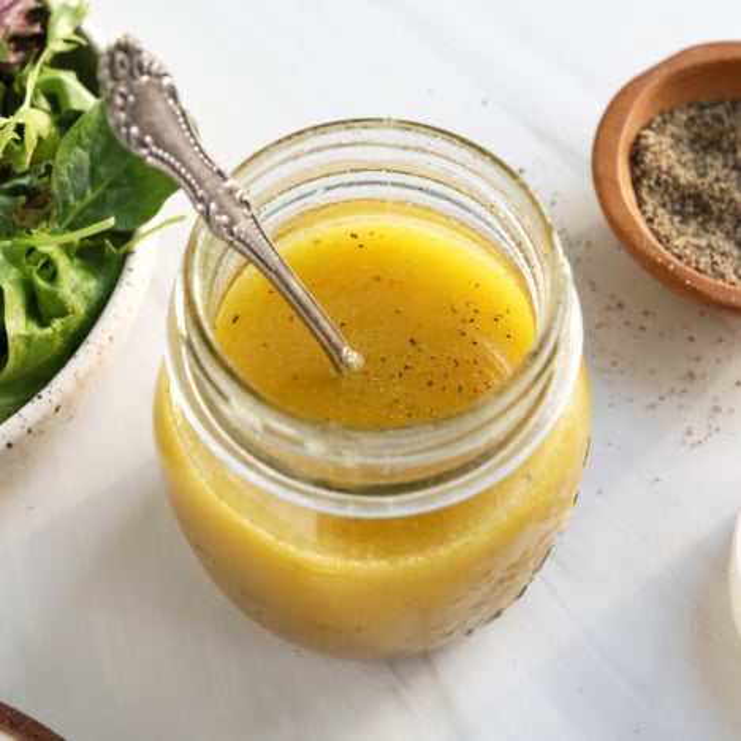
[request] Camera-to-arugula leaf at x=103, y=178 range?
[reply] Roughly 452 mm.
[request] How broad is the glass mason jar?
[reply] roughly 82 mm
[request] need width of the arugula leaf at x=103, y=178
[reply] Probably around 26 mm.
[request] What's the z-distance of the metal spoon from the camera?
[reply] 365 mm, roughly.
